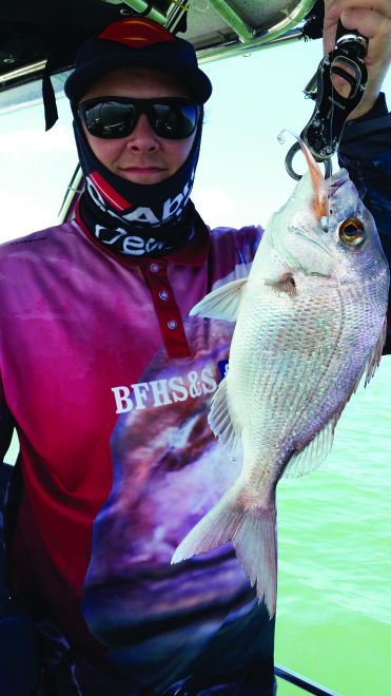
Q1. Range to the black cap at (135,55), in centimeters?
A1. Roughly 87.5 centimeters from the viewpoint.

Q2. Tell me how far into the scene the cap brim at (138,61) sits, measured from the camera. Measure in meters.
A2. Somewhere near 0.880 meters.

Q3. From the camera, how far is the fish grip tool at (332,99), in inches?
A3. Close to 28.6 inches.

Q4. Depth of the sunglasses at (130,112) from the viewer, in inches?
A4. Maybe 35.0 inches.

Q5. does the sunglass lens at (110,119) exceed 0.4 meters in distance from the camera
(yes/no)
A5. yes

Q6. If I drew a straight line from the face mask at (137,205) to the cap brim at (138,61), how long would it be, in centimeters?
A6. Around 18.0 centimeters, point to point.

